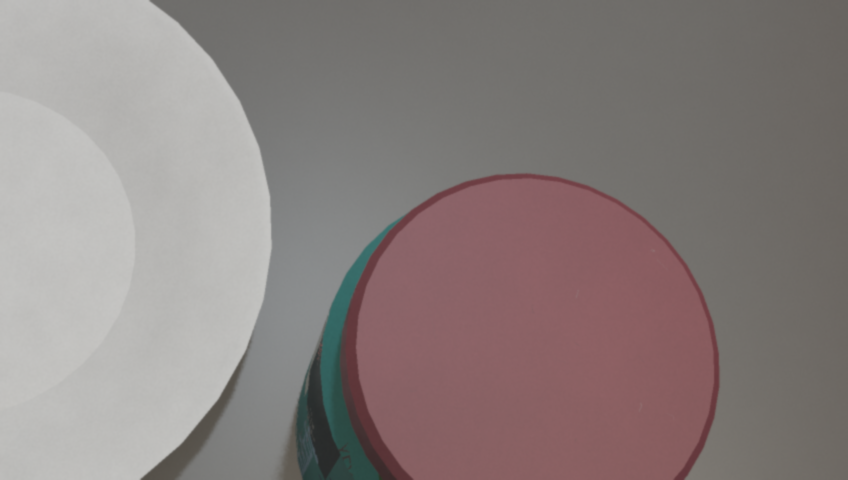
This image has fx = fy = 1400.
the surface at x=330, y=287 z distance from camera (mm) = 398
depth at the surface at x=313, y=17 (mm) = 425
the surface at x=479, y=292 depth (mm) = 300
